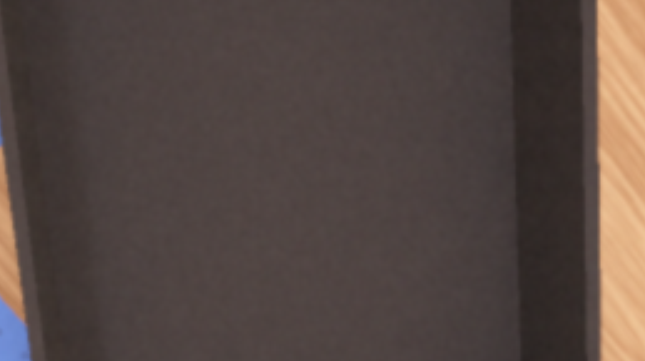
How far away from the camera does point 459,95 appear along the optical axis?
1.241 ft

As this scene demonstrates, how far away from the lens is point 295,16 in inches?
14.23

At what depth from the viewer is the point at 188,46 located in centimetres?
35.4

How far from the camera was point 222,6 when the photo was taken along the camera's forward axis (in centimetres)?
35.5

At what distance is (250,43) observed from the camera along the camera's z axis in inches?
14.14

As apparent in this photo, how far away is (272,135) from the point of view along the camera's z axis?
0.365m

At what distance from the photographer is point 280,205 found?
368 millimetres

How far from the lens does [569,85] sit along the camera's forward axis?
0.336 meters
